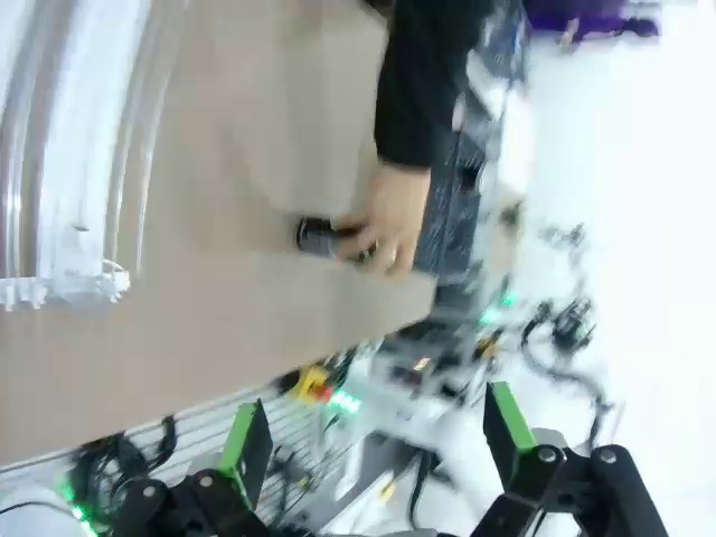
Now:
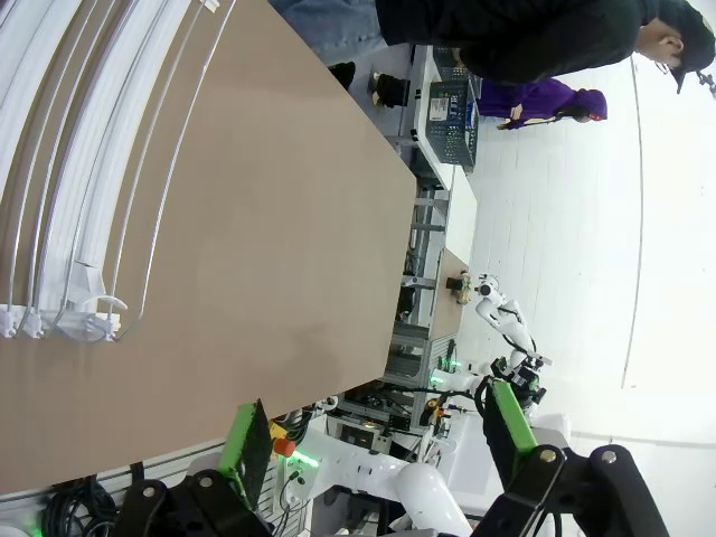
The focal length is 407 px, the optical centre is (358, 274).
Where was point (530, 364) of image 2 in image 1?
[579, 309]
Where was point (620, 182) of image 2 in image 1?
[675, 119]
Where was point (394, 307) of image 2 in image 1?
hidden
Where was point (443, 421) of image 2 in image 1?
[495, 360]
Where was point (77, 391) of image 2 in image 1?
[87, 354]
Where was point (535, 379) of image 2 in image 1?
[581, 325]
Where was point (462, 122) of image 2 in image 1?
[507, 49]
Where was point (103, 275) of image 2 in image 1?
[104, 236]
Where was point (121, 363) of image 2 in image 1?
[132, 322]
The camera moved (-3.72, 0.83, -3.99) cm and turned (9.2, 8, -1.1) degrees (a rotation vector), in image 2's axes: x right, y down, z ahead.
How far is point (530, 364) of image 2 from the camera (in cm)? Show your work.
Same point in image 1: (579, 309)
Lens distortion: too large to triangulate
Depth by eye ≈ 93.7 cm
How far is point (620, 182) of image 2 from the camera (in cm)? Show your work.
Same point in image 1: (675, 119)
Lens distortion: too large to triangulate
Depth by eye ≈ 371.0 cm
